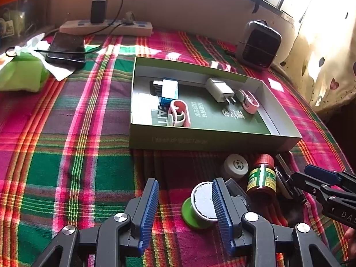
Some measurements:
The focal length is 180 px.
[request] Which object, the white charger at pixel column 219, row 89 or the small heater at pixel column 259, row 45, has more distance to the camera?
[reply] the small heater
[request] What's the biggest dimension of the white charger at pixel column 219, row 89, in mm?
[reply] 55 millimetres
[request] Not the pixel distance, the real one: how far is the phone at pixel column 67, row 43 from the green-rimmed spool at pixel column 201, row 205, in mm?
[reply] 364 millimetres
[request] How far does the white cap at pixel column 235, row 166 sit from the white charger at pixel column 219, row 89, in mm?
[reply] 138 millimetres
